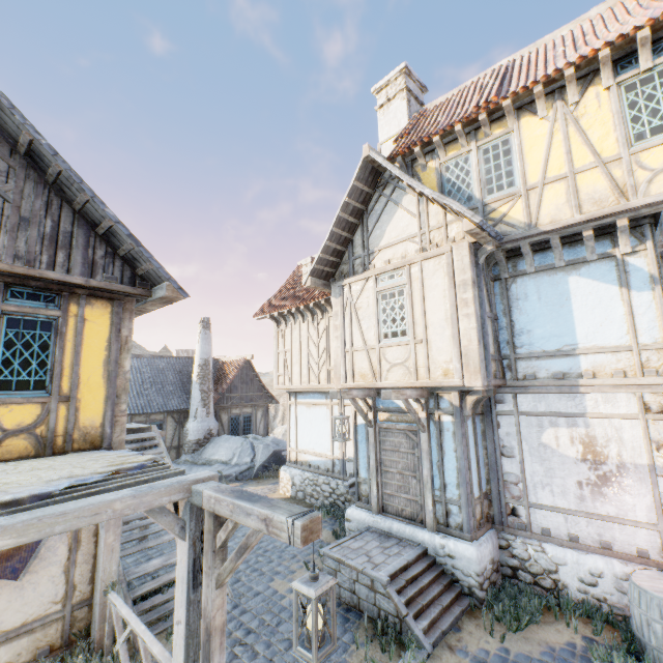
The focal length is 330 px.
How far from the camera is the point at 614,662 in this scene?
465 cm

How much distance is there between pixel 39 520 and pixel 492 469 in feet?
24.7

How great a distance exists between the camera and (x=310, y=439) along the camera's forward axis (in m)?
12.3

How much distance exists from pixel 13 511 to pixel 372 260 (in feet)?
26.3

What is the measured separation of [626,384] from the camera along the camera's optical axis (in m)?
5.94

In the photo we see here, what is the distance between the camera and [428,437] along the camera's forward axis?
724cm

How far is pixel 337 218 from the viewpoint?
8961mm

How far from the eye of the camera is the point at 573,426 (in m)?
6.40

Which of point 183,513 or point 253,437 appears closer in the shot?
point 183,513

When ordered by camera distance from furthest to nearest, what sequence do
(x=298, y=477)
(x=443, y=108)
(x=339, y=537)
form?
(x=298, y=477) > (x=443, y=108) > (x=339, y=537)

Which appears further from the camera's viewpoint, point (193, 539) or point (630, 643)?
point (630, 643)

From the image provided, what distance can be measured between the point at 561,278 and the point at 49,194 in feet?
31.4

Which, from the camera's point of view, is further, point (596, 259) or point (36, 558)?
point (596, 259)

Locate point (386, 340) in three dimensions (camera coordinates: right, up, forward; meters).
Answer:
(1.36, -0.22, 8.16)

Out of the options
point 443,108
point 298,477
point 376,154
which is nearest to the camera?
point 376,154

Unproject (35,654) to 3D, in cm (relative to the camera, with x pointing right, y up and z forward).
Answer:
(-442, -483, 496)

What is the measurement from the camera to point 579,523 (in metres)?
6.19

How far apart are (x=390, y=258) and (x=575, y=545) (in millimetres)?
7029

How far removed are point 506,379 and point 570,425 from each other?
4.52 ft

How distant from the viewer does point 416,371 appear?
7.48m

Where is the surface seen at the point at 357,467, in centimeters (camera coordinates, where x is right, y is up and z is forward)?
(69, -356, 866)

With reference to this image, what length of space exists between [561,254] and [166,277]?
7.76 meters

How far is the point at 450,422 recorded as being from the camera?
7.04 m
